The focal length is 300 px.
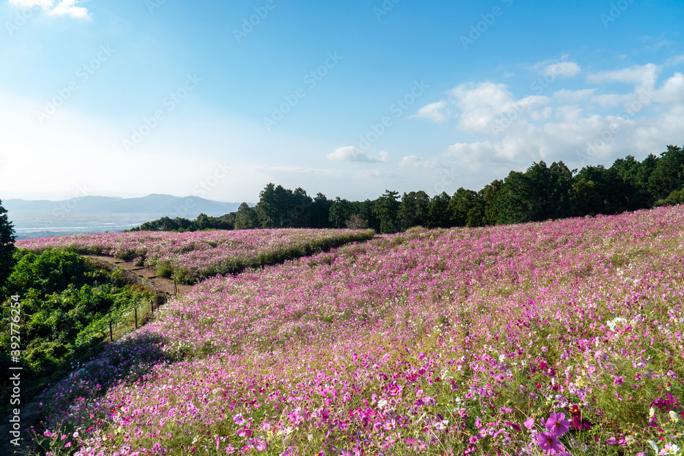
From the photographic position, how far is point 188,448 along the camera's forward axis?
12.1ft

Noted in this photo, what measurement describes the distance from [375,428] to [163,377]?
220 inches

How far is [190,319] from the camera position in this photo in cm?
1041

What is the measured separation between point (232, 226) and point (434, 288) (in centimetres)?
7465

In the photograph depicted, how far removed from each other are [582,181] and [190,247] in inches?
2434

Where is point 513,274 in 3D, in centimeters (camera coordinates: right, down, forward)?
(594, 161, 1038)

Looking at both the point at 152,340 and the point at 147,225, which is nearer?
the point at 152,340

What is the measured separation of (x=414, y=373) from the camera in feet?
13.2

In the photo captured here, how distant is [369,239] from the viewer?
2170 cm

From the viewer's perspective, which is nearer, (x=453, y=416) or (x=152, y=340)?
(x=453, y=416)

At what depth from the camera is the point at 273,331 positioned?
29.8 ft

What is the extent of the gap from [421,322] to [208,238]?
1902 cm

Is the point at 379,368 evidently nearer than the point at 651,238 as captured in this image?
Yes

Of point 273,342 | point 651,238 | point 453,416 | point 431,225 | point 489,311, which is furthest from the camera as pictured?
point 431,225

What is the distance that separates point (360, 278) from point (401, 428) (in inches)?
412

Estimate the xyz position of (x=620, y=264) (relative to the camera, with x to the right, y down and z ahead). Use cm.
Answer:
(797, 106, 858)

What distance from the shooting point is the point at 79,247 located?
64.3ft

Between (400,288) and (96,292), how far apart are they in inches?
510

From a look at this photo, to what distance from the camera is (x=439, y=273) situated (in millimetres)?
12289

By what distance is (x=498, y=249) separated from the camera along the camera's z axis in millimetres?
13781

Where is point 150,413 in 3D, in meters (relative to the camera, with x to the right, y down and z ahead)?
(-2.92, 2.82, 4.56)

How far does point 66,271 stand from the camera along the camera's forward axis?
14.2 metres

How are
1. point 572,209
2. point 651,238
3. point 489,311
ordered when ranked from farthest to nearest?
point 572,209
point 651,238
point 489,311
